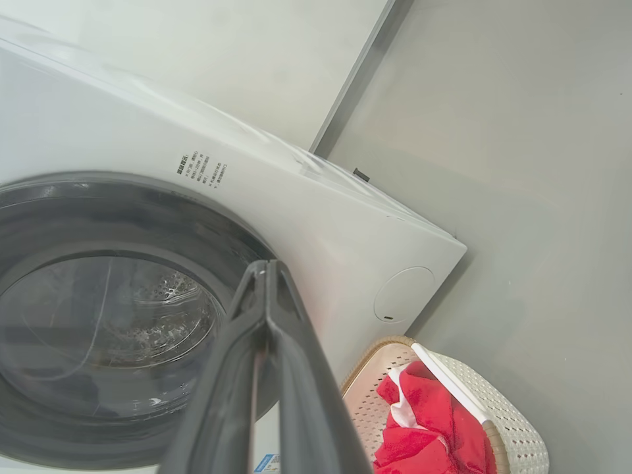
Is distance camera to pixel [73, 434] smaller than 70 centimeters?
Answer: Yes
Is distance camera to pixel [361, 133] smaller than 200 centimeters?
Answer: Yes
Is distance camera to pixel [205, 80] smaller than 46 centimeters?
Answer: No
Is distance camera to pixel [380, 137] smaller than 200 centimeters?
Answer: Yes
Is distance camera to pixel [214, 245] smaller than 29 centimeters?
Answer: No
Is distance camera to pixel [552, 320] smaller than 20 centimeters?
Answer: No
